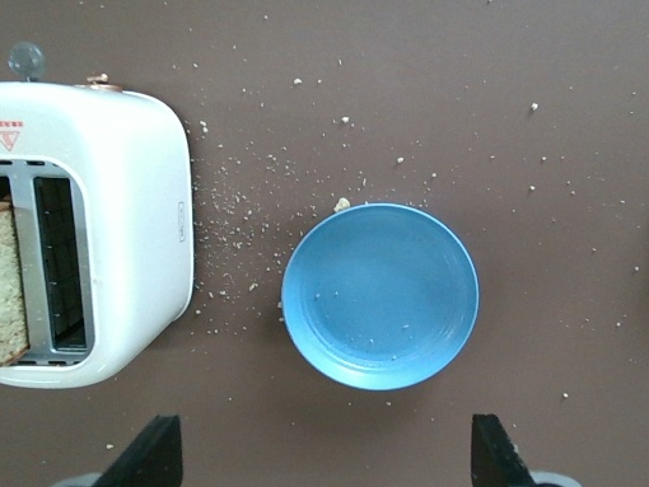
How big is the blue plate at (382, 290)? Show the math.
True size ≈ 19.6 cm
Edge pixels: (283, 296), (477, 296)
Size in the image = 477 - 283 = 194 px
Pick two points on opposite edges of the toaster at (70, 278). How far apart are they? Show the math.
True size ≈ 21.5 cm
Edge pixels: (67, 86), (73, 386)
Size in the image = sqrt((73 - 67)^2 + (386 - 86)^2) = 300 px
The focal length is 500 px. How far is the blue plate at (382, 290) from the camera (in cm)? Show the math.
Depth = focal length * true size / size in the image = 500 * 19.6 / 194 = 50.5 cm
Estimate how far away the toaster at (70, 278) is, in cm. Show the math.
Depth = focal length * true size / size in the image = 500 * 21.5 / 300 = 35.8 cm
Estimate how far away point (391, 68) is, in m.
0.470
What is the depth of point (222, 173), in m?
0.489
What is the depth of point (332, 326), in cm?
52.2
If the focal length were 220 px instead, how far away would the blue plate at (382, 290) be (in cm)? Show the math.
Depth = focal length * true size / size in the image = 220 * 19.6 / 194 = 22.2 cm
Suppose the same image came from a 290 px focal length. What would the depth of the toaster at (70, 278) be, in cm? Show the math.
Depth = focal length * true size / size in the image = 290 * 21.5 / 300 = 20.8 cm
